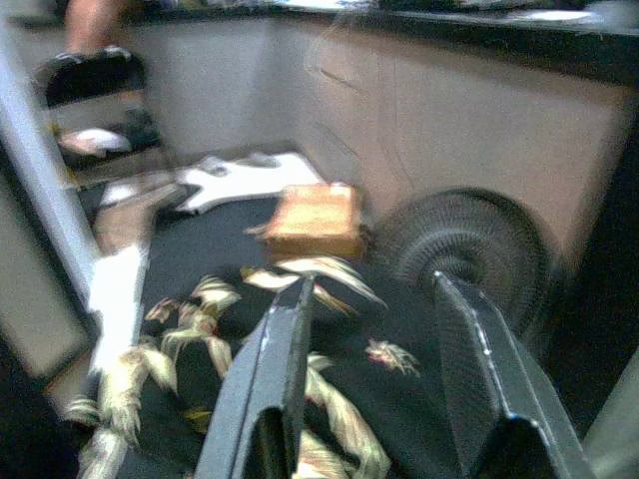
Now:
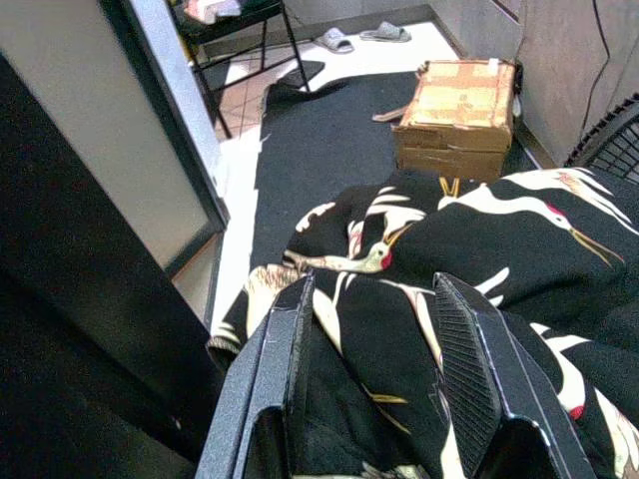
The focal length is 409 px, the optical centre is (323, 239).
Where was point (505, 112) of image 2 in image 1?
[350, 222]
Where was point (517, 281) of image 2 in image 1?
hidden
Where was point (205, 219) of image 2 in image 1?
[76, 335]
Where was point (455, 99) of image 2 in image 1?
[310, 214]
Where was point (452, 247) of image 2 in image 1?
[247, 312]
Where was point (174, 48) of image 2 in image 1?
[49, 173]
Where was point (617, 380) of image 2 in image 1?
[335, 376]
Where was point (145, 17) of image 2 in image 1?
[22, 151]
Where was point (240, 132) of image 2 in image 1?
[118, 248]
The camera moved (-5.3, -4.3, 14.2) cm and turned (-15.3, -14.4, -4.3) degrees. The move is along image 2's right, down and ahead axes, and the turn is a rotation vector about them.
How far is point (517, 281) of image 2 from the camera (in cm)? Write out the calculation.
In image 1: hidden, so can't triangulate
Depth: about 23.0 cm
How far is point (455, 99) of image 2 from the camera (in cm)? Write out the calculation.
In image 1: (310, 214)
Lens distortion: small
With the camera's turn undone = (310, 214) rotated by (15.3, 14.4, 4.3) degrees = (423, 100)
Shift in x = 423 - 455 = -32 px
Pixels from centre = 423 - 323 = 100 px
Depth = (focal length * move right - pixels from centre * move ahead) / shift = (409 * (-5.3) - 100 * 14.2) / (-32) = (-2167.7 - 1420) / (-32) = -3587.7 / (-32) = 112.1 cm
